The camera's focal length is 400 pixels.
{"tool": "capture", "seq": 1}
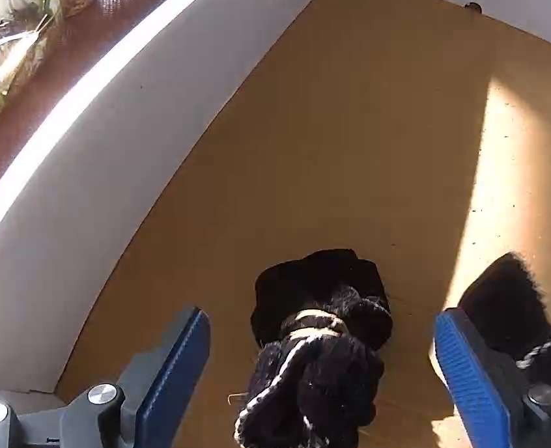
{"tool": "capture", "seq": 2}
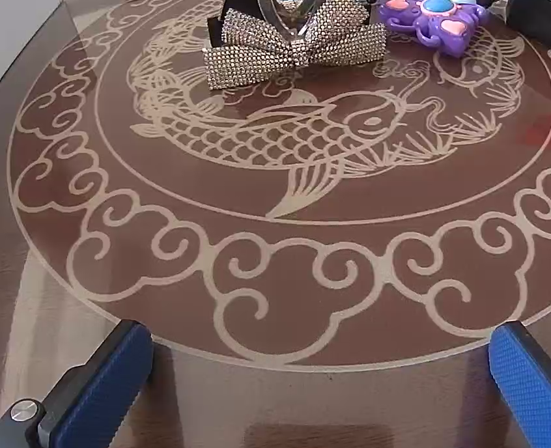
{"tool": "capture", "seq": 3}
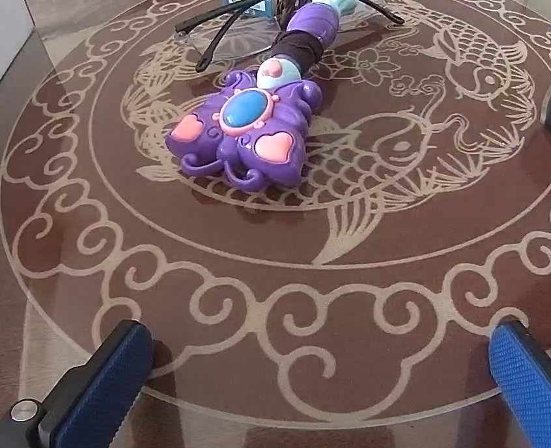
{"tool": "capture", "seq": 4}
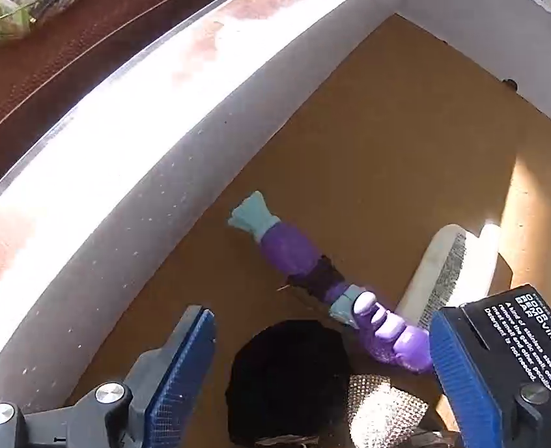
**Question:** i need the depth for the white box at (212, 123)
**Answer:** Close to 15.4 cm.

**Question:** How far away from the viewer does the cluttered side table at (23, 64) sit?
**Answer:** Depth: 34.5 cm.

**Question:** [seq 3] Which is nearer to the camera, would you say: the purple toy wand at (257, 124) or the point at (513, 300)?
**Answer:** The point at (513, 300) is closest.

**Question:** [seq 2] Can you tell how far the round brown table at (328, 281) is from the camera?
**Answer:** Its depth is about 12.5 cm.

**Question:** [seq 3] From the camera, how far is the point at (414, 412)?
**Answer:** It's about 10.0 cm away.

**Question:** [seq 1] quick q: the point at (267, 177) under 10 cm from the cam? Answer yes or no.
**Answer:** no

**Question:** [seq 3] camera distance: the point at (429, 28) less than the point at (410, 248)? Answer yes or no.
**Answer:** no

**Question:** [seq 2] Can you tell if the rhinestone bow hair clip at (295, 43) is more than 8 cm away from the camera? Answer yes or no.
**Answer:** yes

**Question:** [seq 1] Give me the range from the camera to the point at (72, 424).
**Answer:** Its depth is about 6.6 cm.

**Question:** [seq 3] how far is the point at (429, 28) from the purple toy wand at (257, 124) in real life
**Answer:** About 14.6 cm, straight-line.

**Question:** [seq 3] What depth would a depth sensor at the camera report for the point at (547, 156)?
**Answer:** 14.6 cm from the camera.

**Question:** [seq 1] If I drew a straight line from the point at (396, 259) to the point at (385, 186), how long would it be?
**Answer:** I get 4.7 cm.

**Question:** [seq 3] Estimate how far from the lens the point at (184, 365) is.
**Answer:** Depth: 11.4 cm.

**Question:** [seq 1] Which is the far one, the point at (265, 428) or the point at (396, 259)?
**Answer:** Farther: the point at (396, 259)

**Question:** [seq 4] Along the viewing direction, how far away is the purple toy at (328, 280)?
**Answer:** Around 19.6 cm.

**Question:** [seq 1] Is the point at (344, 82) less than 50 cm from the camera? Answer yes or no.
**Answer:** yes

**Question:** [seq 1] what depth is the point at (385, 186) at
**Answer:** It's 22.8 cm away.

